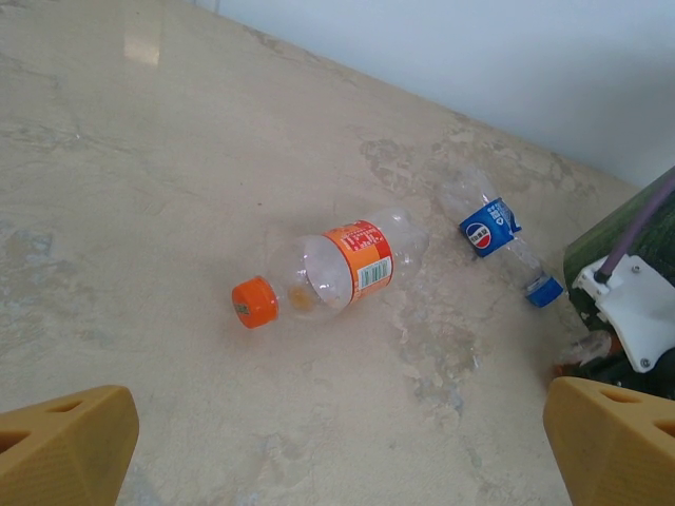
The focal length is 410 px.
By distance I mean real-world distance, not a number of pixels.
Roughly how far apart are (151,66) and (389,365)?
0.35 meters

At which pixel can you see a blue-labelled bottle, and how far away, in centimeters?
(490, 227), 39.4 centimeters

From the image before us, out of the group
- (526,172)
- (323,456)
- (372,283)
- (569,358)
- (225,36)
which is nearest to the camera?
(323,456)

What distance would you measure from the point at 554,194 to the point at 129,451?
58.7 cm

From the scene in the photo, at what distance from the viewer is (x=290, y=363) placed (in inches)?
11.49

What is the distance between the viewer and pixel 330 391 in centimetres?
29.2

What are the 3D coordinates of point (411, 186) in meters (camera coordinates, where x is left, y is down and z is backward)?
(-0.085, -0.070, -0.447)

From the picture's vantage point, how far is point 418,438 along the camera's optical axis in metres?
0.30

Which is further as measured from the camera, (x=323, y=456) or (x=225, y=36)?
(x=225, y=36)

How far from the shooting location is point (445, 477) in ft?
0.95

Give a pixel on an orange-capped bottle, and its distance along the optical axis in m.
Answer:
[332,269], 0.281 m

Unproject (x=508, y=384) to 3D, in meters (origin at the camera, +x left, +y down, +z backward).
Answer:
(-0.152, 0.116, -0.354)

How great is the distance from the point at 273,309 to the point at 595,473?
204 millimetres

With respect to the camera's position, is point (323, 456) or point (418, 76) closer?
point (323, 456)

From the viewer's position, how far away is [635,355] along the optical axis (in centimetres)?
28.0

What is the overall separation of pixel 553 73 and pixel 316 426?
531mm

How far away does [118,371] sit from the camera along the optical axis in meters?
0.25

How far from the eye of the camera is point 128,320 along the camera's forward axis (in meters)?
0.27

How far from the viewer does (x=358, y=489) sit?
0.26 m
